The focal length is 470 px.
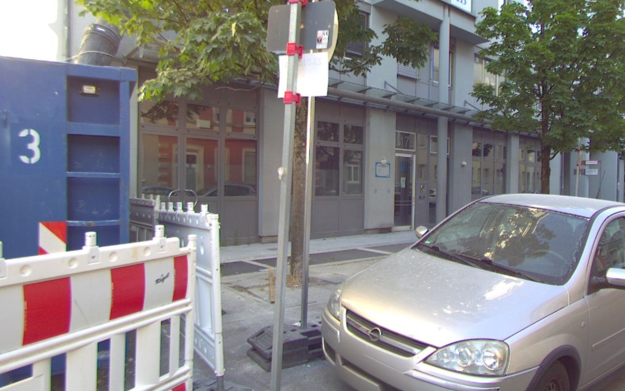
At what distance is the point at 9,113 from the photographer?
117 inches

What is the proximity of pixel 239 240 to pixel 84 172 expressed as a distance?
7582 millimetres

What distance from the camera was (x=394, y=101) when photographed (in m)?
11.8

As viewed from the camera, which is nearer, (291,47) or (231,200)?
(291,47)

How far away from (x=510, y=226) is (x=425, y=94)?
1162cm

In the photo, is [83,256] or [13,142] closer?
[13,142]

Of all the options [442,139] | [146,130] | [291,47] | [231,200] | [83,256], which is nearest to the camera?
[291,47]

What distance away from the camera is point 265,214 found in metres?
10.9

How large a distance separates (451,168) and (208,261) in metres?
9.91

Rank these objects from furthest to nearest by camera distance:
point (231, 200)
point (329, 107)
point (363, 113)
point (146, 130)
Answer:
point (363, 113) → point (329, 107) → point (231, 200) → point (146, 130)

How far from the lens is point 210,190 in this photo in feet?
33.6

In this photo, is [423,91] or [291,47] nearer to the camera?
[291,47]

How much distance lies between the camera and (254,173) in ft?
35.7

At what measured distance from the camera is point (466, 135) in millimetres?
15753

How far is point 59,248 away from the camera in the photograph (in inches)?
121

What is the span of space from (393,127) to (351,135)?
4.04 feet

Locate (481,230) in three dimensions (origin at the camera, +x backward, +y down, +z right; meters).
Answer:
(-3.70, 0.27, 1.37)

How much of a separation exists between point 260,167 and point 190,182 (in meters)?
1.69

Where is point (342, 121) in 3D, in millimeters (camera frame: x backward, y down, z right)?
(-12444, -1891, 817)

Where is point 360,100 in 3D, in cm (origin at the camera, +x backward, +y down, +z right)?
(-1234, -242, 127)

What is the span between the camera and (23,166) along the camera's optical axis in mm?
3001

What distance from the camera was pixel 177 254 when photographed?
29.8 feet

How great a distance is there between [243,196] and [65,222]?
7588 mm
